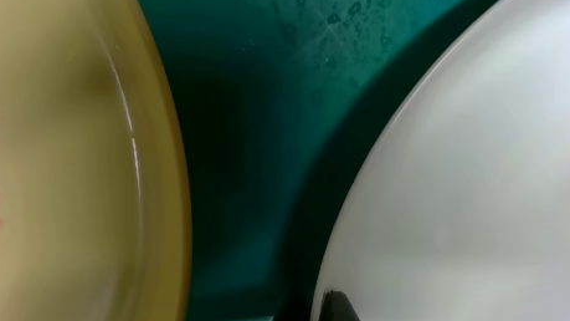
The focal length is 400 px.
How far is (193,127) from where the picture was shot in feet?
0.29

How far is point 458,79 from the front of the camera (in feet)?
0.28

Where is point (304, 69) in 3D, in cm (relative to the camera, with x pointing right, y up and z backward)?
(0.4, 2.0, -8.8)

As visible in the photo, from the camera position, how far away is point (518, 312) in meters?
0.10

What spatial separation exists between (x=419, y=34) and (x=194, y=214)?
6.4 cm

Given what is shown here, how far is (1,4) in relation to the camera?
3.09 inches

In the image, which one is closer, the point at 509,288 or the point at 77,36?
the point at 77,36

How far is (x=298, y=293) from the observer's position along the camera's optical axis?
0.10m

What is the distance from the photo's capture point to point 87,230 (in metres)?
0.09

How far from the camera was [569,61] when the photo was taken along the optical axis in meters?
0.09

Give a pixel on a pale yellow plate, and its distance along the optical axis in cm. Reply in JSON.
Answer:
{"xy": [42, 168], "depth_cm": 8.5}

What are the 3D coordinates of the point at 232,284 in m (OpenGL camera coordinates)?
(-0.012, -0.030, -0.097)

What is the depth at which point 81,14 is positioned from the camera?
0.08 metres

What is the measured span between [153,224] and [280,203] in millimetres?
28

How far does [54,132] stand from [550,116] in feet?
0.36

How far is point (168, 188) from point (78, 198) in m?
0.02
